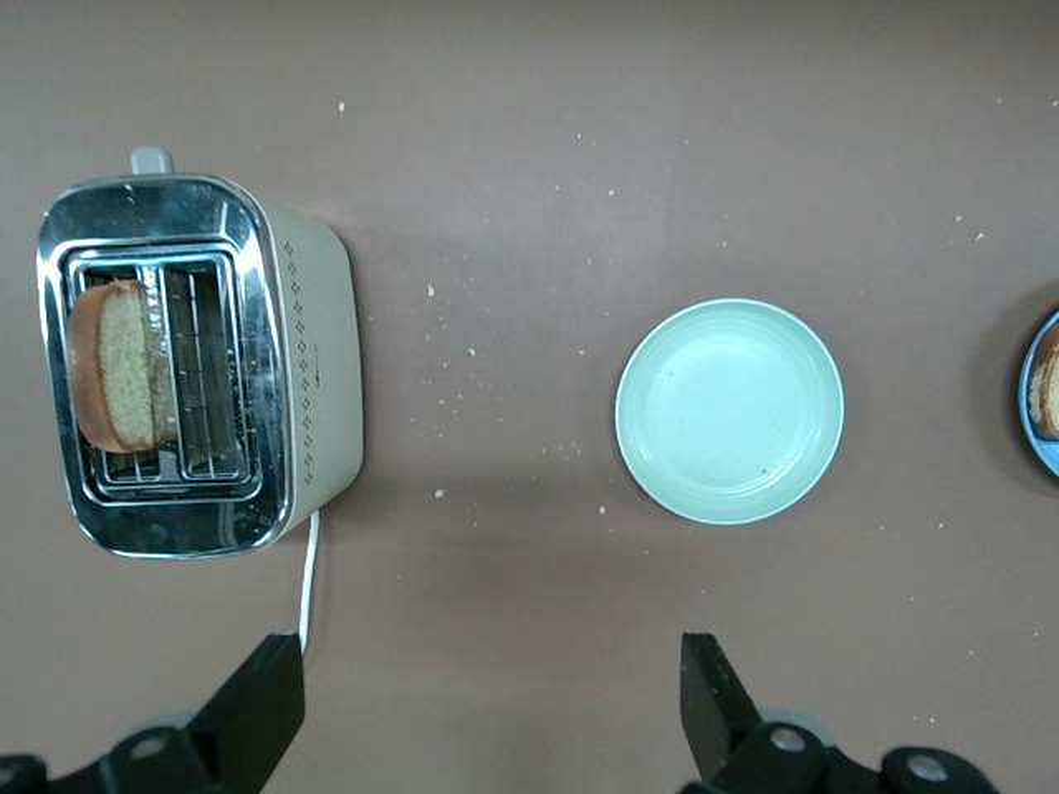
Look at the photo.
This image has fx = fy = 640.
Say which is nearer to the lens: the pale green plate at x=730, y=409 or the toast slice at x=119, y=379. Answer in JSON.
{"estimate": "toast slice"}

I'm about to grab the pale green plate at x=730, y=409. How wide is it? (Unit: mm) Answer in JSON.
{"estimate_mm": 199}

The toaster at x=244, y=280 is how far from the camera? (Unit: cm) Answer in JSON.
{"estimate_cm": 39.7}

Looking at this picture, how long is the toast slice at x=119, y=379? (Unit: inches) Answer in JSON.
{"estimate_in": 3.9}

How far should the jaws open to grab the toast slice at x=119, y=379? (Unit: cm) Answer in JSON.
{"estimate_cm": 5.7}

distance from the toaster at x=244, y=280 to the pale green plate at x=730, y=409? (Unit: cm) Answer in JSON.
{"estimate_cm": 40.5}

